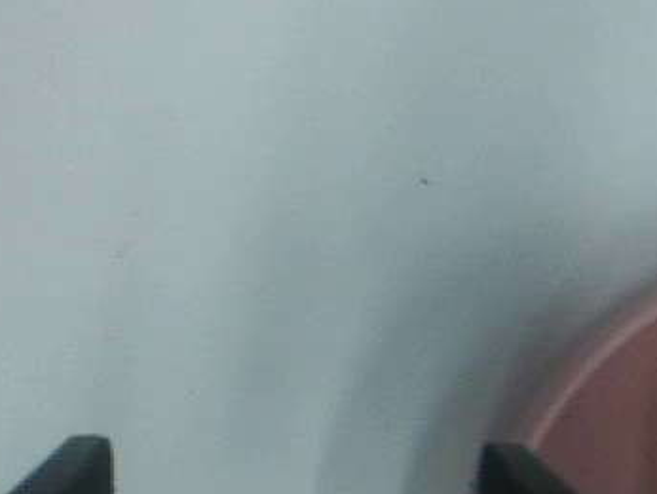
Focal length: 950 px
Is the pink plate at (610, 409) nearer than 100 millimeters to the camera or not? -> no
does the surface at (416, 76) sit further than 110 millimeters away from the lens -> yes
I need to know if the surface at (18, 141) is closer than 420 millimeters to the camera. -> yes
